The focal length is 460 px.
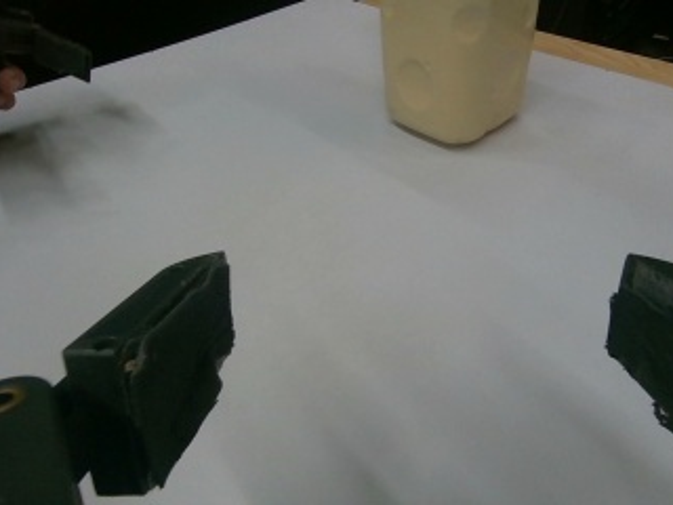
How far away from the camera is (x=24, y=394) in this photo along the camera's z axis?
0.210 feet

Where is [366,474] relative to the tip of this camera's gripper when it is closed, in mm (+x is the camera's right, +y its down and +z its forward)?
(-7, 75, 56)

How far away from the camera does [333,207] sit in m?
0.283

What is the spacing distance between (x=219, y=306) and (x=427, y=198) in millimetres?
210

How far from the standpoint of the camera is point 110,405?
6.5cm

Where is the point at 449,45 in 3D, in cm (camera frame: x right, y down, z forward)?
(6.6, -12.1, 26.1)

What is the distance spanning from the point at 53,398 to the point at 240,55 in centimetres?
48.2

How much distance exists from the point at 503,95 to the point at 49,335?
0.300m

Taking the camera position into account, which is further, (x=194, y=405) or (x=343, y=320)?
(x=343, y=320)

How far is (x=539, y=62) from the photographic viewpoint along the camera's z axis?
1.299 feet

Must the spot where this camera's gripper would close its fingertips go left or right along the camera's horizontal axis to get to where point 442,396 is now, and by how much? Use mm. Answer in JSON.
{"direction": "right", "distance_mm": 26}

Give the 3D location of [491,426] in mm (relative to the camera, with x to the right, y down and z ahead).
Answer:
(60, 67, 173)

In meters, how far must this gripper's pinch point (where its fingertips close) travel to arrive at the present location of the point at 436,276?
0.125

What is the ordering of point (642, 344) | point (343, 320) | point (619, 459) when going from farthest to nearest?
point (343, 320)
point (619, 459)
point (642, 344)

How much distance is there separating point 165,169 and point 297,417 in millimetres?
224

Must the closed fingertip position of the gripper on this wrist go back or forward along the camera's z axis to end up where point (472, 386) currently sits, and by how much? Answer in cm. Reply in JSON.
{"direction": "forward", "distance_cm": 7.5}

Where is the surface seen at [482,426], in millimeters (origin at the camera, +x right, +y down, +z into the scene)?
(57, 67, 173)

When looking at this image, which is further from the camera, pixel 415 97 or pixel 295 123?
pixel 295 123

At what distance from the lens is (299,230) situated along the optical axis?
0.271 m

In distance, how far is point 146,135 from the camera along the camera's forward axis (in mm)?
379

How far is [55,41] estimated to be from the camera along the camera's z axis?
352 millimetres

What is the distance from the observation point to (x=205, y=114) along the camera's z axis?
395 millimetres

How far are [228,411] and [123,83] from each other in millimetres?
394

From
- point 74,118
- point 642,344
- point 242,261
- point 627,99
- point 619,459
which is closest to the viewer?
point 642,344

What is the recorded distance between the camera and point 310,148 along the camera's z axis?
335 mm

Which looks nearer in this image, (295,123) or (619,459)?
(619,459)

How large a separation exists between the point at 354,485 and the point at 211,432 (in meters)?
0.062
